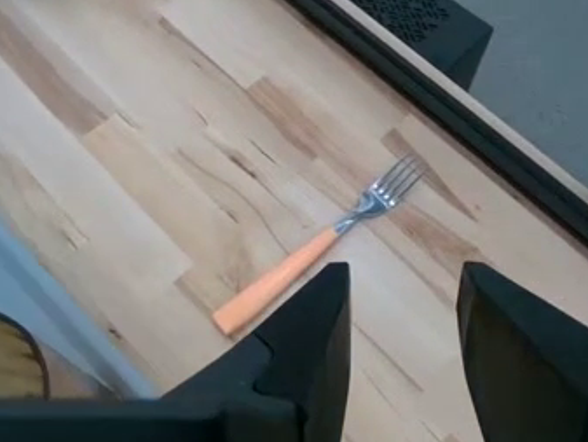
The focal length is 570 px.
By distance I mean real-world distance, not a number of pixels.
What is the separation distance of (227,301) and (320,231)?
88 mm

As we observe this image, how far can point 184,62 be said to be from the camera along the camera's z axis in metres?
0.513

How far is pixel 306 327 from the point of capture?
0.077 metres

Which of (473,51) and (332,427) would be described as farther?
(473,51)

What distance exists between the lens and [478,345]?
8.9cm

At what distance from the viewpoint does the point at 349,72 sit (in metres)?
0.505

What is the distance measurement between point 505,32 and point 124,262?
1485 mm

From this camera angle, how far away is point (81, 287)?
43.5 cm

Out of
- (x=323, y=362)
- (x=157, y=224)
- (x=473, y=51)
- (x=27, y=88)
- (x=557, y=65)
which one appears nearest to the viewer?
(x=323, y=362)

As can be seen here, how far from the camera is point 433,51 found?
0.844 meters

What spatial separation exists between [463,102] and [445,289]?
0.165 metres

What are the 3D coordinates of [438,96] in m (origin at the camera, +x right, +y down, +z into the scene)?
(0.127, -0.108, 0.479)

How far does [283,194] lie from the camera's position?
0.460 metres

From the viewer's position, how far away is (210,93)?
1.636 feet

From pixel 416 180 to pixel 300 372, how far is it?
0.412 meters

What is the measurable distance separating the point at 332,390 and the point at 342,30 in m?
0.474

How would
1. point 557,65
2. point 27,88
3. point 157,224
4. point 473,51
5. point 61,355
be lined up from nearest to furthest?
point 61,355 → point 157,224 → point 27,88 → point 473,51 → point 557,65

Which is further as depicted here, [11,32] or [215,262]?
[11,32]

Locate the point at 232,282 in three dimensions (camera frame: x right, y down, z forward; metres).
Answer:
(-0.044, 0.045, 0.434)

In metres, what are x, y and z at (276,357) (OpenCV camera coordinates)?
(-0.002, 0.016, 0.069)

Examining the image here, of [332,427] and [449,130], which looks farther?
[449,130]

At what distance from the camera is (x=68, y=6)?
540 mm

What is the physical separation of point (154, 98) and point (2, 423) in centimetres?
48.7
